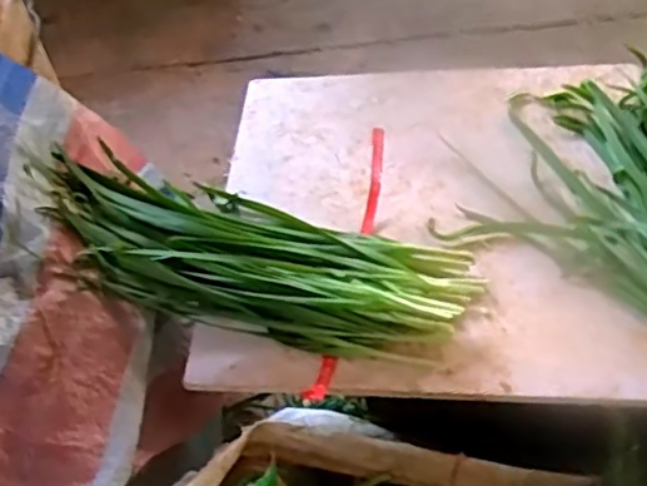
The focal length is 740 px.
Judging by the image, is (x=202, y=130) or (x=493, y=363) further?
(x=202, y=130)

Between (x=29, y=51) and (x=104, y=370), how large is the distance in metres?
0.631

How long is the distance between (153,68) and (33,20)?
12.71 inches

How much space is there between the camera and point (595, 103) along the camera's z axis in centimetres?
79.2

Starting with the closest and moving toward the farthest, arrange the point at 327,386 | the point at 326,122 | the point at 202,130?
1. the point at 327,386
2. the point at 326,122
3. the point at 202,130

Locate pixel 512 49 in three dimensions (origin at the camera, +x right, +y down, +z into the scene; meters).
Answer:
(0.343, -0.351, 1.359)

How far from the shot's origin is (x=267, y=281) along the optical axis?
668 mm

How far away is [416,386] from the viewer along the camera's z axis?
63.6 centimetres

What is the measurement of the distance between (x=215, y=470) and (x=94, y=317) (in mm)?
173

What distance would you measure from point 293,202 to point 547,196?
255 mm

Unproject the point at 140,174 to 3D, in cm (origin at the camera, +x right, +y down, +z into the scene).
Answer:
(-19.8, -7.4, 80.2)

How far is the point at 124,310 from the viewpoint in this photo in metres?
0.683

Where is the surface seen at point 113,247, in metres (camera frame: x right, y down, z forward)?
(-0.199, 0.004, 0.702)

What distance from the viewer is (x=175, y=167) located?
126.9cm

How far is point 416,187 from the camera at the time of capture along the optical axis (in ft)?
2.557

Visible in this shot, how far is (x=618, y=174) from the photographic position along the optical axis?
0.735 m

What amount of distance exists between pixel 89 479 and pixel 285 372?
0.187 meters

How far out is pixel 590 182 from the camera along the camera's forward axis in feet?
2.447

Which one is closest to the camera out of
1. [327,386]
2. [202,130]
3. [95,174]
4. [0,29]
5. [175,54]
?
[327,386]

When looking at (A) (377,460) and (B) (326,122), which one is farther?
(B) (326,122)

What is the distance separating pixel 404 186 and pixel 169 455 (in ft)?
1.178

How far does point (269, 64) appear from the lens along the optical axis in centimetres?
143.0
